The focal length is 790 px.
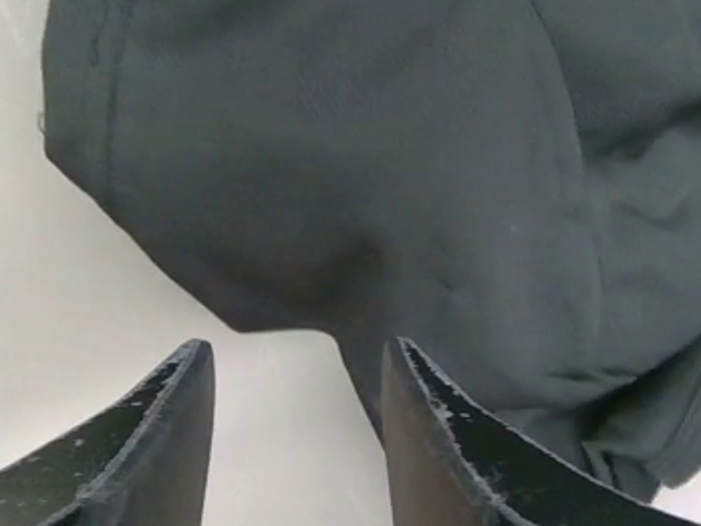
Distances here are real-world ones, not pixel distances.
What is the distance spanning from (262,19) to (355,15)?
0.93 inches

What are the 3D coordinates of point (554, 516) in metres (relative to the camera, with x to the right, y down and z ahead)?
(0.019, 0.024, 0.075)

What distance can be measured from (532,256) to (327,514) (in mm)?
102

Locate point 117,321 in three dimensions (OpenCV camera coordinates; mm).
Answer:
(-63, 16, 211)

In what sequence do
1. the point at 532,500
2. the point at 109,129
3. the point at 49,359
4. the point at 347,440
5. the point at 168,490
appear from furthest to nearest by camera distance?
the point at 347,440
the point at 49,359
the point at 109,129
the point at 168,490
the point at 532,500

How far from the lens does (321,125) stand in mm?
200

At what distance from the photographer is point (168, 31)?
189 mm

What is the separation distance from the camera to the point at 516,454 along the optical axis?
0.10m

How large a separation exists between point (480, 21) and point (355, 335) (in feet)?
0.30

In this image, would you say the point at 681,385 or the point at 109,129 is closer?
the point at 109,129

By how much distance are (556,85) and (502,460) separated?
0.484 ft

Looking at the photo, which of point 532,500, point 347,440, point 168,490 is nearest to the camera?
point 532,500

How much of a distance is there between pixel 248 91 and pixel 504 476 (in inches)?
5.22

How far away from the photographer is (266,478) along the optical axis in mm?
237

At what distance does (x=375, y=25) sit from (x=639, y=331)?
0.12m

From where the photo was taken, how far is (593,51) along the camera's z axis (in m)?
0.22

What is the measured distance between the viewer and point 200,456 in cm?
13.2

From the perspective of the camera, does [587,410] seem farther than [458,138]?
Yes

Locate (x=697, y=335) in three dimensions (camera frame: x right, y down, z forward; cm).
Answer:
(10.3, 2.1, 23.7)

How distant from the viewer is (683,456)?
0.25m

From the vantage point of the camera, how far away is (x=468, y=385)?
22.1 centimetres

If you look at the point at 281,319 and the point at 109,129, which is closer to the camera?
the point at 109,129

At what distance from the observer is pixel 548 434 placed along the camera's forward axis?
0.807 feet
